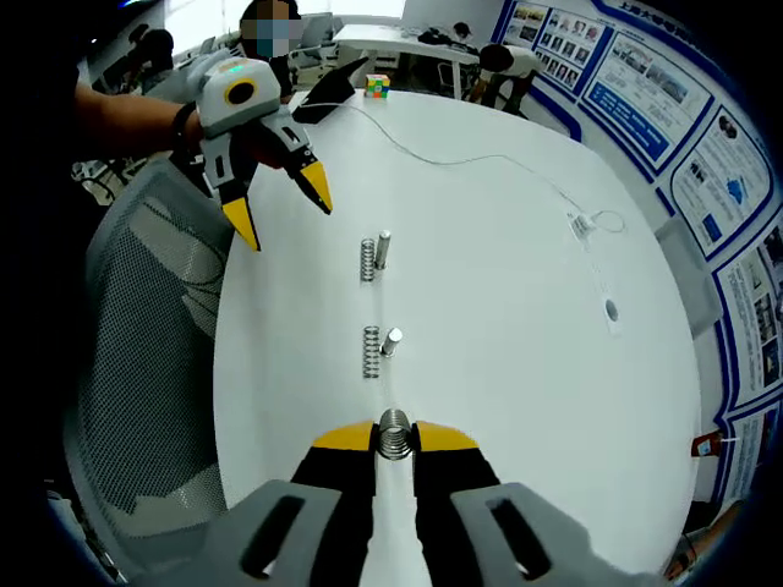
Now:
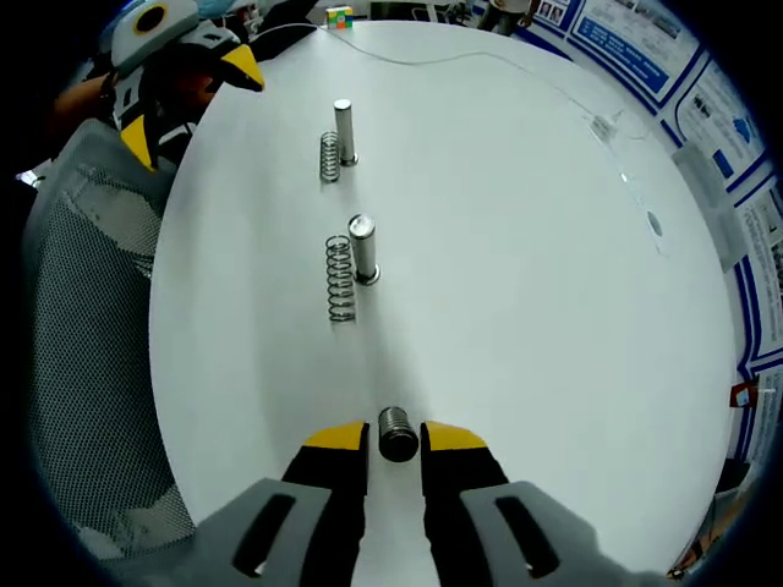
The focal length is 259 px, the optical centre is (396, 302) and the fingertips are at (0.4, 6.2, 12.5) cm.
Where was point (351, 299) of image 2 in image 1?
[377, 366]
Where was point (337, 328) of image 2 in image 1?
[366, 380]
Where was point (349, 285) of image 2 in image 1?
[376, 356]
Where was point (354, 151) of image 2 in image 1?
[385, 258]
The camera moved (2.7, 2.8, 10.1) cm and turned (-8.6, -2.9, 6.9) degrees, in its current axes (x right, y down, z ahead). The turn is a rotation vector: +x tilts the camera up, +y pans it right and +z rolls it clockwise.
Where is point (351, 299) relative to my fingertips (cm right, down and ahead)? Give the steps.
Same point in image 1: (377, 366)
Lens distortion: small
Without the rotation = (377, 366) rotated by (8.6, 2.9, -6.9) degrees = (396, 327)
Shift in x = 396 − 351 = 45 px
Pixels from centre = 396 − 396 = 0 px
Depth = (focal length × move right − pixels from centre × move ahead) / shift = (259 × 2.7 − 0 × 10.1) / 45 = (699.3 − 0) / 45 = 699.3 / 45 = 15.5 cm
Right of the camera = (x − centre x) × depth / focal length = (351 − 396) × 15.5 / 259 = -2.7 cm
Down from the camera = (y − centre y) × depth / focal length = (299 − 302) × 15.5 / 259 = -0.2 cm
From the fingertips = (right, down, depth) − fingertips = (-2.7, -0.2, 15.5) − (0.4, 6.2, 12.5) = (-3.1, -6.4, 3.0) cm
Between the fingers? no
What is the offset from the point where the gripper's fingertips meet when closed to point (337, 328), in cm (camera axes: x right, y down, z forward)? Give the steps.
Same point in image 1: (366, 380)
Lens distortion: small
Without the rotation = (366, 380) rotated by (8.6, 2.9, -6.9) degrees = (387, 341)
Shift in x = 387 − 337 = 50 px
Pixels from centre = 387 − 396 = -9 px
Depth = (focal length × move right − pixels from centre × move ahead) / shift = (259 × 2.7 − (-9) × 10.1) / 50 = (699.3 − (-90.9)) / 50 = 790.2 / 50 = 15.8 cm
Right of the camera = (x − centre x) × depth / focal length = (337 − 396) × 15.8 / 259 = -3.6 cm
Down from the camera = (y − centre y) × depth / focal length = (328 − 302) × 15.8 / 259 = 1.6 cm
From the fingertips = (right, down, depth) − fingertips = (-3.6, 1.6, 15.8) − (0.4, 6.2, 12.5) = (-4.0, -4.6, 3.3) cm
Between the fingers? no
